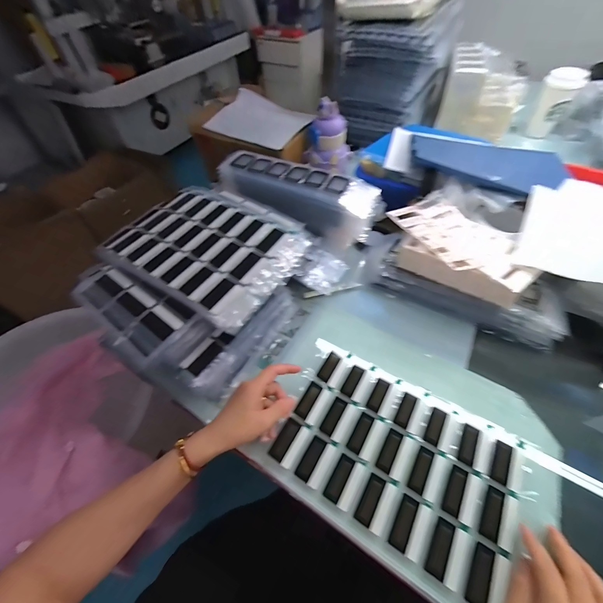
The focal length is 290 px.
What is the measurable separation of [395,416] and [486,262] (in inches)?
10.42

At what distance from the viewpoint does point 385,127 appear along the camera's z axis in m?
0.809

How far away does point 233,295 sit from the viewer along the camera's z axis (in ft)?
1.318

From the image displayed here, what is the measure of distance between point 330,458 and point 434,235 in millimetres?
377

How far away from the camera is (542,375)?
3.795ft

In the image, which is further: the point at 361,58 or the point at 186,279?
the point at 361,58

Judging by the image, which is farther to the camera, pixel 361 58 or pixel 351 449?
pixel 361 58

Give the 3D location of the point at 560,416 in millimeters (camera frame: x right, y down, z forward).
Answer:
(1028, 458, 1132)

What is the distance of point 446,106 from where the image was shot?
80.5 centimetres

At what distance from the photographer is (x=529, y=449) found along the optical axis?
364 mm

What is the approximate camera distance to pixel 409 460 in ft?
1.188

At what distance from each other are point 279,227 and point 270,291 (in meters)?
0.120

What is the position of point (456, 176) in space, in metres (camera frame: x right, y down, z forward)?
(0.282, -0.228, 0.519)

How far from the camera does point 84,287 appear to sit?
445 millimetres

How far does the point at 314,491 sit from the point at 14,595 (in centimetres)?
29.6

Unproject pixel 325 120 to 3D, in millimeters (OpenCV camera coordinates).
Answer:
(49, -373, 589)

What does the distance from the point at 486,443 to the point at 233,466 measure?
1.817 feet

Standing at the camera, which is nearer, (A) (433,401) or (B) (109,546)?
(B) (109,546)

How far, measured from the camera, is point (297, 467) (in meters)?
0.363

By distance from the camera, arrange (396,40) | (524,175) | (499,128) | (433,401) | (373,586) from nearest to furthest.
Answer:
(433,401), (373,586), (524,175), (396,40), (499,128)

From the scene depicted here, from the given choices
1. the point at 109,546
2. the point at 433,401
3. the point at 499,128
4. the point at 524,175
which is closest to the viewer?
the point at 109,546

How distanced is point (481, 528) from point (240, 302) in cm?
39.3

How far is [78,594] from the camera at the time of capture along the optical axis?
0.297m
